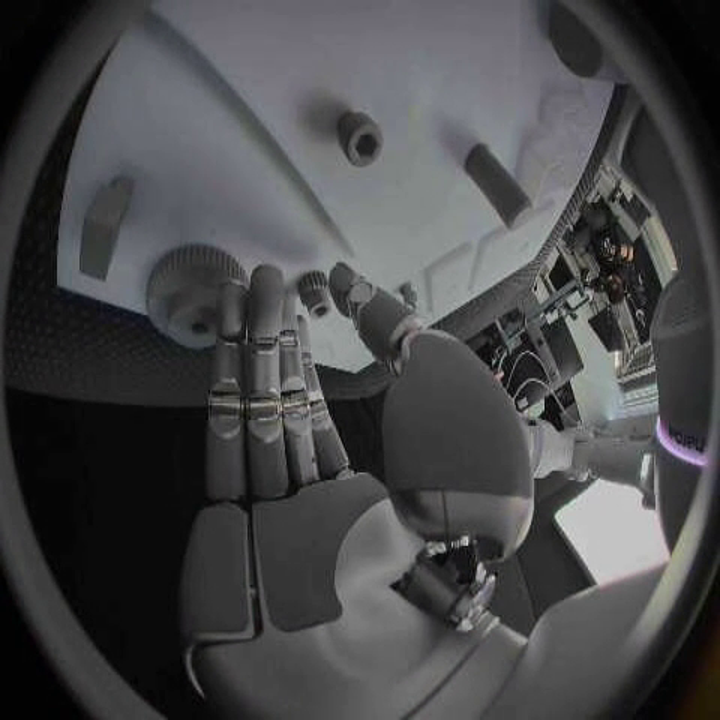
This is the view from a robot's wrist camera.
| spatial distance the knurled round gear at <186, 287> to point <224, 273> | 2.0 cm. |
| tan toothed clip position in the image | Tan toothed clip not visible. |
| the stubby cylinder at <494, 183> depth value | 6.8 cm. |
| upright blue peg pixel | Not found. |
